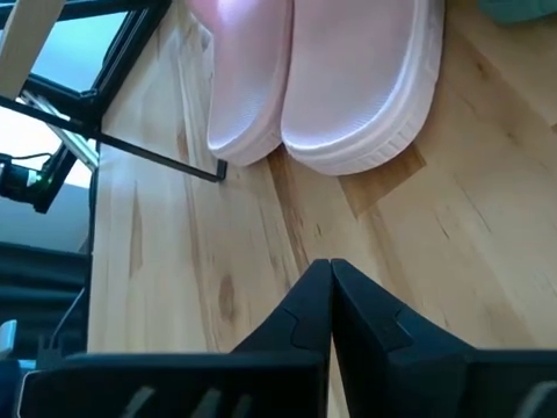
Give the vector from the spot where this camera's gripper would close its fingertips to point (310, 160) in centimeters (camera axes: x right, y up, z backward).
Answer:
(-0.1, 4.2, -7.0)

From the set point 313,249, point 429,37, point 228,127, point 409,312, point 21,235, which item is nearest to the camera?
point 409,312

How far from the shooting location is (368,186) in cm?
18.7

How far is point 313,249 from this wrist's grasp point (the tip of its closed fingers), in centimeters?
9.6

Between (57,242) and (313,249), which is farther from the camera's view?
(57,242)

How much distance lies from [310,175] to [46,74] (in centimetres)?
56.1

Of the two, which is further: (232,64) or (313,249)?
(232,64)

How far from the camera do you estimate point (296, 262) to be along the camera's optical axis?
0.212 meters

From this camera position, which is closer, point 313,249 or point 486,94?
point 486,94

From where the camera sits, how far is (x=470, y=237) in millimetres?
143

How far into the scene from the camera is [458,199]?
15.1cm

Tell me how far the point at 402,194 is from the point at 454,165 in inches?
1.03

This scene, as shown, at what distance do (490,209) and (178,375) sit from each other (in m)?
0.140

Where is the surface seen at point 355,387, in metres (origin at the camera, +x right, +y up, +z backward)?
(0.016, -0.037, -0.076)

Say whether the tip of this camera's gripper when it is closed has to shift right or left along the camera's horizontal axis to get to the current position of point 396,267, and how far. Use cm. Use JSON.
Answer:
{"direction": "right", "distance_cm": 3.6}

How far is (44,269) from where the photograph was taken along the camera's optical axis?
7.087ft

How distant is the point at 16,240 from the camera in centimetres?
232.8

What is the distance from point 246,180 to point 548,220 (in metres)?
0.188

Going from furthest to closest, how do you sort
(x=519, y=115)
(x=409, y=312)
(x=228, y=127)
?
1. (x=228, y=127)
2. (x=519, y=115)
3. (x=409, y=312)

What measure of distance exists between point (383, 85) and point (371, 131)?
0.021 m

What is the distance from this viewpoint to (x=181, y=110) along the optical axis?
0.395 metres

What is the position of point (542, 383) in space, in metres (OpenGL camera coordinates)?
(0.025, -0.016, -0.034)

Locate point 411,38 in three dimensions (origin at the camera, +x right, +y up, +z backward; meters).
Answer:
(0.056, 0.072, -0.156)

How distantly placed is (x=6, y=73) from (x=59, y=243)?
264.1 centimetres

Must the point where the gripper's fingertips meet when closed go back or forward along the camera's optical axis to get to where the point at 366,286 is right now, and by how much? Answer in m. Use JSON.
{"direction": "back", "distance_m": 0.024}

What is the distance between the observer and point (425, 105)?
163 mm

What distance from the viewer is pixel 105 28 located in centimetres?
67.1
